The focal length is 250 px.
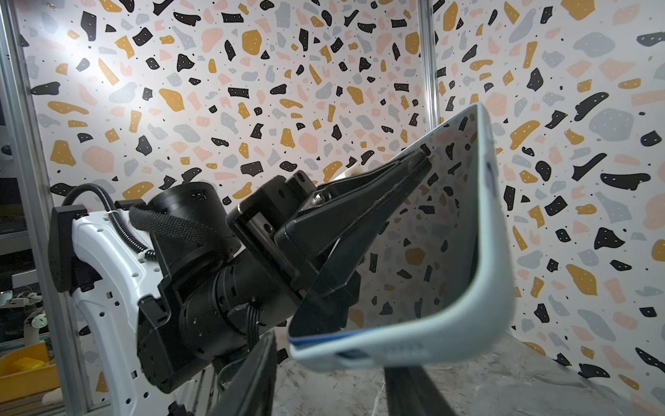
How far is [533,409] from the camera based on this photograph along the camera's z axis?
465mm

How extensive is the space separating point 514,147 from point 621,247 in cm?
26.8

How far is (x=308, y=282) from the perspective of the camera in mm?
138

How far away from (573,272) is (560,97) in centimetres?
34.3

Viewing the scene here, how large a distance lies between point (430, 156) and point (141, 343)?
0.814 feet

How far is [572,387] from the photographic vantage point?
19.62 inches

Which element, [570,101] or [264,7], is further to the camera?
[264,7]

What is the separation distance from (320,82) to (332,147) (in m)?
0.181

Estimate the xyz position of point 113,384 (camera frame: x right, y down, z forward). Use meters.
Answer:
(-0.280, 0.210, 0.322)

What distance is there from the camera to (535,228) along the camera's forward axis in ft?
1.943

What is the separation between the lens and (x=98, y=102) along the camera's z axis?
1.839ft

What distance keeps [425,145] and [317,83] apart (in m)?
0.676

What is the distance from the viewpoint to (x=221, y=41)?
2.116ft

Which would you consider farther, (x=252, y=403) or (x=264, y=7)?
(x=264, y=7)

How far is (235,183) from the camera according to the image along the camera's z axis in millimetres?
670

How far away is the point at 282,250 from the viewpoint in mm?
133

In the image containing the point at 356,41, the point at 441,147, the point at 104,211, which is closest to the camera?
the point at 441,147

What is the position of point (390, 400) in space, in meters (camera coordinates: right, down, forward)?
(0.020, 0.062, 0.087)

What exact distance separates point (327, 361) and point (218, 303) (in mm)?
130

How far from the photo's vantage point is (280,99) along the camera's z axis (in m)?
0.699

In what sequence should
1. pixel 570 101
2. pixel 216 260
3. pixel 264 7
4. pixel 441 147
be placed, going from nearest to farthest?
pixel 441 147 → pixel 216 260 → pixel 570 101 → pixel 264 7

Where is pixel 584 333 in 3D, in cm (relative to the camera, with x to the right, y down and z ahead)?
(52.8, 24.5, 53.1)

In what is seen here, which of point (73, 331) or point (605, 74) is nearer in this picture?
point (605, 74)
